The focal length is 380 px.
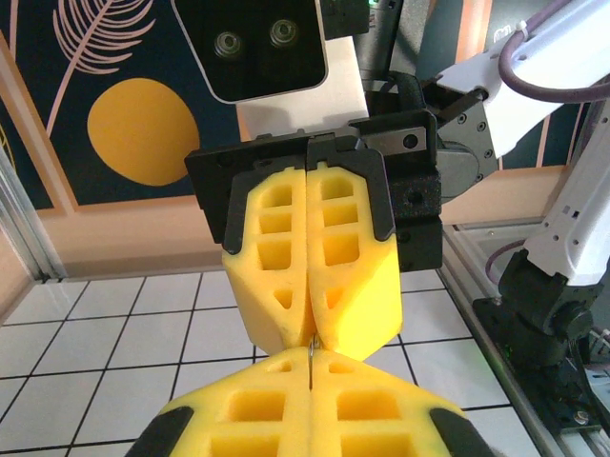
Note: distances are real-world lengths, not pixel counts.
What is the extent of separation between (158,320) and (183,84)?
36.5 cm

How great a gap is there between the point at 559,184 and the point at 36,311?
95.5cm

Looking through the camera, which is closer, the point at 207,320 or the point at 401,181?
the point at 401,181

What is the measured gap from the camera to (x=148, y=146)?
62.7cm

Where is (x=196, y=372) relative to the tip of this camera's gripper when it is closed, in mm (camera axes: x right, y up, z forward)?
(-140, -151, 396)

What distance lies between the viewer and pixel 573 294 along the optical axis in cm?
38.2

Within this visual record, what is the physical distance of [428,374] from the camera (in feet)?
1.533

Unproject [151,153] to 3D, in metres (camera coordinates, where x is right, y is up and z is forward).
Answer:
(-0.257, 0.130, 0.634)

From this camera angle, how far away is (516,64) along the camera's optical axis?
0.239 m

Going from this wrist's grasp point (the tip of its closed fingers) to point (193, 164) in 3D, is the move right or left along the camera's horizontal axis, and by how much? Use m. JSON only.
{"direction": "left", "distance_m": 0.045}

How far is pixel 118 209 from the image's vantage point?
685mm

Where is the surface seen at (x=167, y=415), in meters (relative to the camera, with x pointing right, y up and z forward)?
(-0.023, -0.031, 0.062)

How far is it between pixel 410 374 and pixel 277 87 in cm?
43.0

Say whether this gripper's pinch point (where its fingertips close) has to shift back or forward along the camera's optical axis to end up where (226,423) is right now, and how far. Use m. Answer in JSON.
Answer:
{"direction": "back", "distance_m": 0.033}

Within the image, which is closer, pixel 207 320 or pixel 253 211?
pixel 253 211

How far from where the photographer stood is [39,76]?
55.8 cm

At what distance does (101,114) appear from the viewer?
1.950ft

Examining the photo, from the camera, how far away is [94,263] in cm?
74.1

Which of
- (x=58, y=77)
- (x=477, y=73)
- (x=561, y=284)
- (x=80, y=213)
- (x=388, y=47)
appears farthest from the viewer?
(x=80, y=213)

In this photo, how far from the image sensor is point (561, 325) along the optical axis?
392 mm

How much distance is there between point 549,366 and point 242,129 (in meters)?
0.542

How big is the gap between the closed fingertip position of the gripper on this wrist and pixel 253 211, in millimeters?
51

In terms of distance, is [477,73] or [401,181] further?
[477,73]

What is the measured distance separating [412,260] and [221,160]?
0.092 meters

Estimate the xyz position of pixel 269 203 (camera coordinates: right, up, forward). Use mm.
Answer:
(-11, 9, 128)

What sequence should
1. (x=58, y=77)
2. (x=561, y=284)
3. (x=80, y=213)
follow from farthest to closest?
(x=80, y=213)
(x=58, y=77)
(x=561, y=284)

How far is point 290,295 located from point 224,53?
8.4 centimetres
